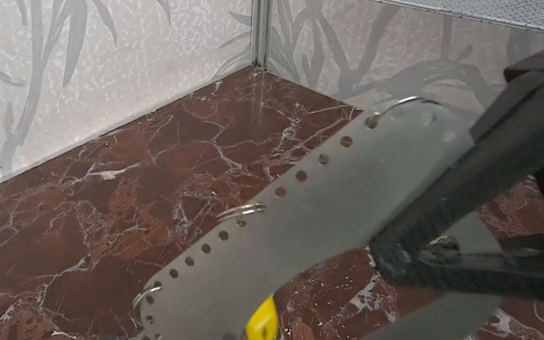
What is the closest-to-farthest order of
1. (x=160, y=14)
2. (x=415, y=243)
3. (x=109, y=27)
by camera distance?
(x=415, y=243) → (x=109, y=27) → (x=160, y=14)

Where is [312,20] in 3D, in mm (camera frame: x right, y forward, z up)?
(76, 844, 292)

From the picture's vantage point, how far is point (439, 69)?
74.9 centimetres

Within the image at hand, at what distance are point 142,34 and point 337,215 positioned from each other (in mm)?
629

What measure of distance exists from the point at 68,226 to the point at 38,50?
0.27 meters

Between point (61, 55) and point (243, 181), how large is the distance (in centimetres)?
34.9

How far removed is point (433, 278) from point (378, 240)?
0.065 feet

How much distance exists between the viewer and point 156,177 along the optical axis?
1.899 ft

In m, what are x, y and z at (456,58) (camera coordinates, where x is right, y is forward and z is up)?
(0.283, 0.725, 0.173)

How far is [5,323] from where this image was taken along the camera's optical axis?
0.38 m

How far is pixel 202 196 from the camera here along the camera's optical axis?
0.56m

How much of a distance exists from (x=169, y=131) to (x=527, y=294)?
58.7 cm

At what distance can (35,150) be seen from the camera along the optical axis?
0.60 m

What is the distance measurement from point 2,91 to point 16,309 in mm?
312

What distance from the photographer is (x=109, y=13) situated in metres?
0.61

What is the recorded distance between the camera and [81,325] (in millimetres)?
392

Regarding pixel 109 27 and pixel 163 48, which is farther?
pixel 163 48

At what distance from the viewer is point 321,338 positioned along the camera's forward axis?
0.43 meters

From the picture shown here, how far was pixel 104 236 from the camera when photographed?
48.3 cm

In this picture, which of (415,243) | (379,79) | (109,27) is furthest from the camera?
(379,79)

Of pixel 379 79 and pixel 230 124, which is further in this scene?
pixel 379 79

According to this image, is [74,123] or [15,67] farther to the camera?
[74,123]

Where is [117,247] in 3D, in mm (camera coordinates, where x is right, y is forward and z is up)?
(-195, 473, -91)
